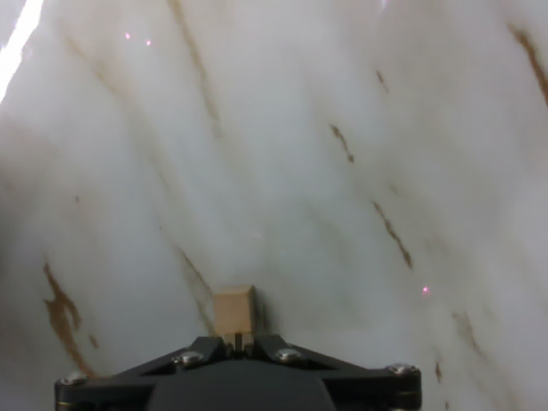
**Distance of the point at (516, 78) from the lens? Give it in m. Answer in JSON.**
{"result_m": 0.258}

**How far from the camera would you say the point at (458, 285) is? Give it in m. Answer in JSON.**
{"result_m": 0.263}

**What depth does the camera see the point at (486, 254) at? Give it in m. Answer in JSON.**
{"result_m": 0.261}

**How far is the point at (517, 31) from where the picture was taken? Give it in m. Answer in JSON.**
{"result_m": 0.257}

